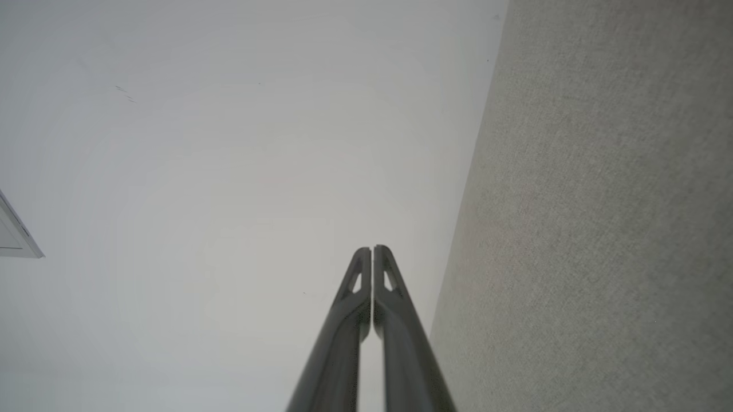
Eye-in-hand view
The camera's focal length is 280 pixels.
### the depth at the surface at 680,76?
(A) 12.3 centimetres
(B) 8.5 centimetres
A

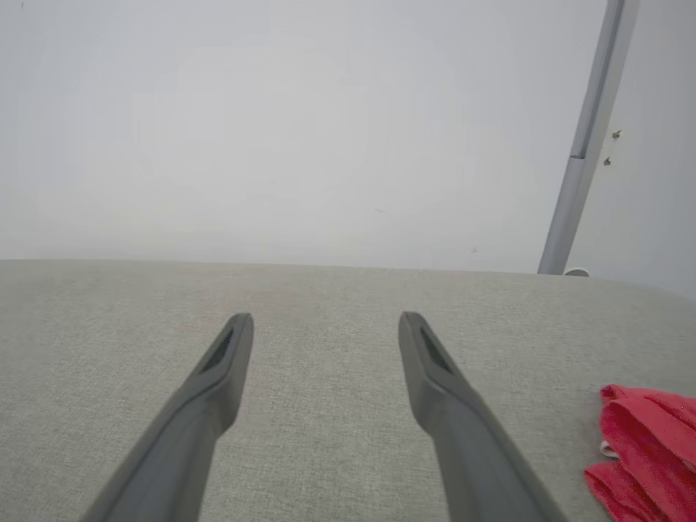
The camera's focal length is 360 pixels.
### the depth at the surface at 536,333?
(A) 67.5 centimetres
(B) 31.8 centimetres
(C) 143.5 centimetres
B

